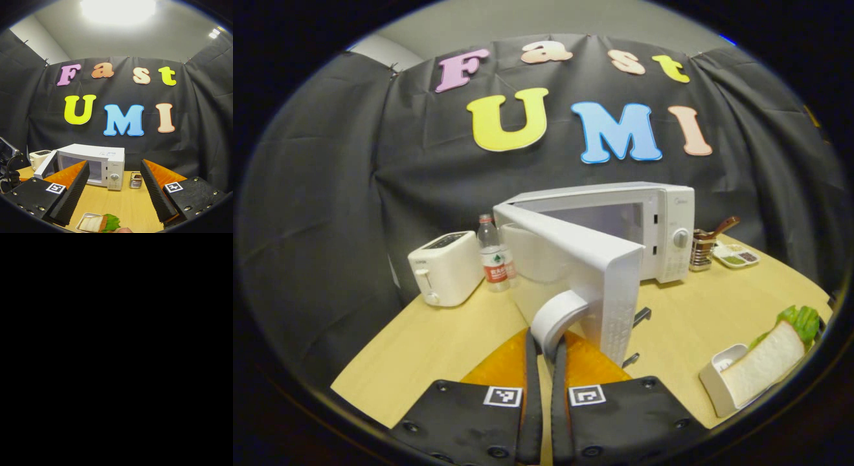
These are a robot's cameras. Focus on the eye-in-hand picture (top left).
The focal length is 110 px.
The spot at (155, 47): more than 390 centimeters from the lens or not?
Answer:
No
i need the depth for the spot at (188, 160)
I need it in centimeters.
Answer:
Approximately 70.8 centimeters.
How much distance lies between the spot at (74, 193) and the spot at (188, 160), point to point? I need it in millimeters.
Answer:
Just about 1020 millimeters.
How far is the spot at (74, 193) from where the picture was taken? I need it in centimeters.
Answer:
That's 7.0 centimeters.
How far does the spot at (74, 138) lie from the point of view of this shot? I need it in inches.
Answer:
Roughly 33.3 inches from the viewpoint.
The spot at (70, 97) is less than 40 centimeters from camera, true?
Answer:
No
